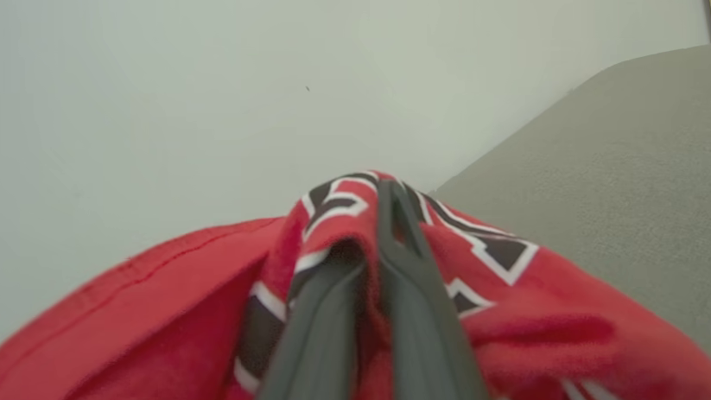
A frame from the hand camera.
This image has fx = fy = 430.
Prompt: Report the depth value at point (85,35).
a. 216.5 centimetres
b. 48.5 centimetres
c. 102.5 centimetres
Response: b.

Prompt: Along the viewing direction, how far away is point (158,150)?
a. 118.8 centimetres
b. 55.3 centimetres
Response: b.

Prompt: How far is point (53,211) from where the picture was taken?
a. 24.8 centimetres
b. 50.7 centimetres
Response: b.

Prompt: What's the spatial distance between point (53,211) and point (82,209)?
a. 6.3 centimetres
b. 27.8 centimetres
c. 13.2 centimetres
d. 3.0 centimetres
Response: d.

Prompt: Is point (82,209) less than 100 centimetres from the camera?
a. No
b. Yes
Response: b.

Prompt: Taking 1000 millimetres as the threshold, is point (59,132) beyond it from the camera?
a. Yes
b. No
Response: b.

